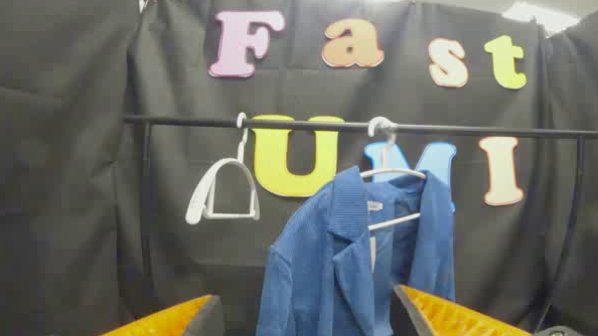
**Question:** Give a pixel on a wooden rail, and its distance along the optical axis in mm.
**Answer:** No wooden rail in view, so I can't say.

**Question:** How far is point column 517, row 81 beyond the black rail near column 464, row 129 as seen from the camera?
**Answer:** Measured from the camera, point column 517, row 81 sits behind the black rail near column 464, row 129 by 636 millimeters.

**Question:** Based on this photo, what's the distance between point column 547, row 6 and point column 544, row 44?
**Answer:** The distance from point column 547, row 6 to point column 544, row 44 is 2624 millimeters.

